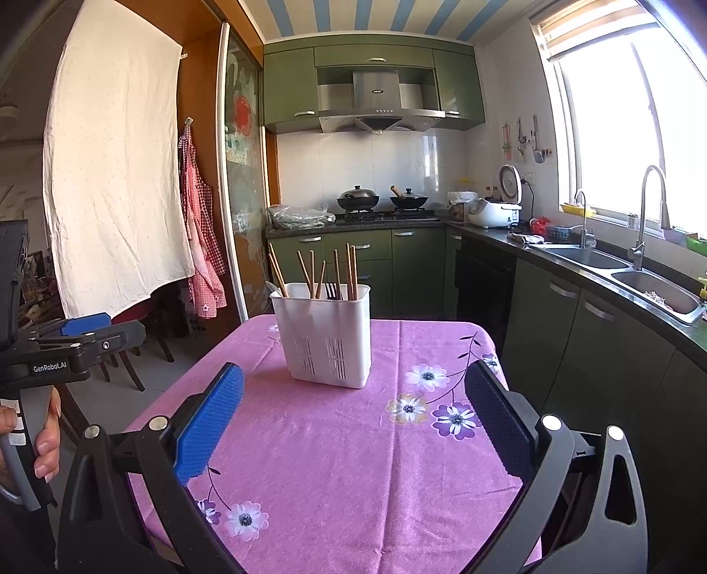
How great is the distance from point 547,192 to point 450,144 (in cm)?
115.3

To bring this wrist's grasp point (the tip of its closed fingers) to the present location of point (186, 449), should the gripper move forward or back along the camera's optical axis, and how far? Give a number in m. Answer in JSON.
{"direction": "back", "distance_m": 0.066}

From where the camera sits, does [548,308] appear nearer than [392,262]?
Yes

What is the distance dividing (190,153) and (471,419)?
1570 mm

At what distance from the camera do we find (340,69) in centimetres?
160.6

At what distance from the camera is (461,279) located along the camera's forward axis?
5.199 feet

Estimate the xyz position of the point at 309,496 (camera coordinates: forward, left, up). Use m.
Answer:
(0.240, 0.047, -0.230)

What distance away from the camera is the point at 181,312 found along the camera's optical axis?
2.04m

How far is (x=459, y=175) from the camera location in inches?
87.33

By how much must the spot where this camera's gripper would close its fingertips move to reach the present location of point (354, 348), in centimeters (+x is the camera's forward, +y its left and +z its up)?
(25.9, -0.4, -4.6)

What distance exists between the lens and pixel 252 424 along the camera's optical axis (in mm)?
348

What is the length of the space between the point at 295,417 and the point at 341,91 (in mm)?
2487

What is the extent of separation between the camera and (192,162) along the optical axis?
1.13 m

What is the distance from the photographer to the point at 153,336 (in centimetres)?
205.7

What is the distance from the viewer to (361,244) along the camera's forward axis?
73.84 inches

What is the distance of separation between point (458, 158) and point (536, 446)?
2.64 meters

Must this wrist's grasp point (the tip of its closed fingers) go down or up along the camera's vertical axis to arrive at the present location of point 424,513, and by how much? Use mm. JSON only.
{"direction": "down", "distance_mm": 197}

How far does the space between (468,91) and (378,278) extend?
1.73 m

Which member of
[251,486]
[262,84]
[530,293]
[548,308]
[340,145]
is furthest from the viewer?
[340,145]

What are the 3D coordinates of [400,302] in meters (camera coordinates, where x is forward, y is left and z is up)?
(2.048, -0.373, -0.086)

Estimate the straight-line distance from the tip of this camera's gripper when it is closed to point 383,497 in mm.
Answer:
219

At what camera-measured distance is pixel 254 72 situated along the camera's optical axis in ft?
4.65

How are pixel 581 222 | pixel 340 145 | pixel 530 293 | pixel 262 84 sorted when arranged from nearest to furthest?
pixel 530 293 < pixel 581 222 < pixel 262 84 < pixel 340 145

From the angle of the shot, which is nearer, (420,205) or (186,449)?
(186,449)

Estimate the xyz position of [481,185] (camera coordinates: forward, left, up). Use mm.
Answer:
(1992, -1099, 894)

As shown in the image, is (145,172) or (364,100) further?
(364,100)

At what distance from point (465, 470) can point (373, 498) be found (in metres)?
0.11
